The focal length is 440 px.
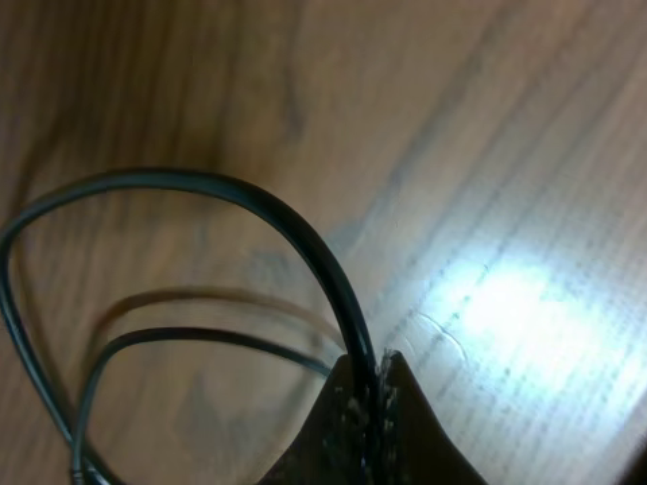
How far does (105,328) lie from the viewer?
0.170 metres

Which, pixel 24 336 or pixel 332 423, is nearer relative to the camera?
pixel 332 423

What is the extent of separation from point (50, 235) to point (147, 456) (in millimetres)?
96

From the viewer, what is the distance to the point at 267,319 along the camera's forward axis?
0.560ft

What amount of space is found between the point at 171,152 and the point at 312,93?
52 mm

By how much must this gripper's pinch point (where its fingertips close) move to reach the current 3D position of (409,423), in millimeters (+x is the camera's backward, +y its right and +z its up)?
(29, 5, 7)

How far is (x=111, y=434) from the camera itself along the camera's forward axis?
0.595 feet

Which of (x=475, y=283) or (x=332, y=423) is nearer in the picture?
(x=332, y=423)

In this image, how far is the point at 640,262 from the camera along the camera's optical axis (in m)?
0.168

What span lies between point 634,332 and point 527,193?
0.266 feet

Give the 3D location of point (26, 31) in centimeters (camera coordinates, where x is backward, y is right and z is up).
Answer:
(-14.5, -9.3, 6.7)

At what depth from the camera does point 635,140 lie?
0.156 m

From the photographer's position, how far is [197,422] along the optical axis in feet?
0.594

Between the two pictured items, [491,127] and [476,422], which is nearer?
[491,127]

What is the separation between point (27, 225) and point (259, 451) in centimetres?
12.3

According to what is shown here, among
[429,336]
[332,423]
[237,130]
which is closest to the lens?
[332,423]

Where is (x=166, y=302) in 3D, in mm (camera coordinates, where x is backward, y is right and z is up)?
(-168, -58, -22)

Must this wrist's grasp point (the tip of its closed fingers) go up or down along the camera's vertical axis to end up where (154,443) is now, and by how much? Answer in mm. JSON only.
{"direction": "down", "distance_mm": 47}

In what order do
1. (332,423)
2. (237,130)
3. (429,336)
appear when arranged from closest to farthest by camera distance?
(332,423), (237,130), (429,336)

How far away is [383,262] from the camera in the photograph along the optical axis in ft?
0.544

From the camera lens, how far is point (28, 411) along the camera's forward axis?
17.8 cm

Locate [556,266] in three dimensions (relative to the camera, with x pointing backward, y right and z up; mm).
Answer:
(-167, 93, -9)

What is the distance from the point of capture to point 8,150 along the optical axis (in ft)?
0.505

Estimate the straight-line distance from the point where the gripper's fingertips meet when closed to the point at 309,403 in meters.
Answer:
0.092

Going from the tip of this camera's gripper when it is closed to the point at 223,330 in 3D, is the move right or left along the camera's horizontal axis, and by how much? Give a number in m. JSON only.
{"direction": "left", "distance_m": 0.046}

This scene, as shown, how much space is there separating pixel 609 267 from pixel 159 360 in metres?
0.183

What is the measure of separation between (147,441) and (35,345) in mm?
56
